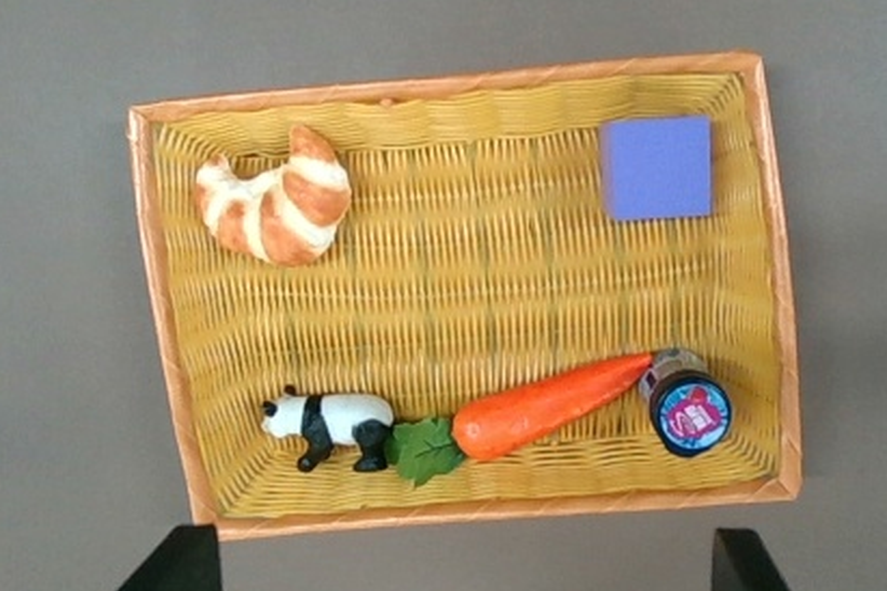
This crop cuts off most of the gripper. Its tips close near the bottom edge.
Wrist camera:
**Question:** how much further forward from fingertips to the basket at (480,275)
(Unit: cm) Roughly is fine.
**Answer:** 42 centimetres

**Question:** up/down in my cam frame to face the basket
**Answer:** up

